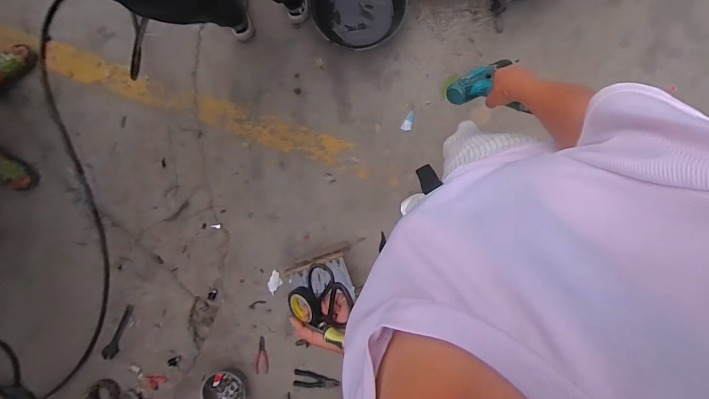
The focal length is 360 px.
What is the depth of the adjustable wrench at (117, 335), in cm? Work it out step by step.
Edge pixels: (133, 306), (104, 359)
Real size across the view ≈ 21.7 cm
Size in pixels = √((133 − 104)² + (359 − 306)²) = 60 px
Distance = focal length × real size / size in pixels = 360 × 21.7 / 60 = 130.2 cm
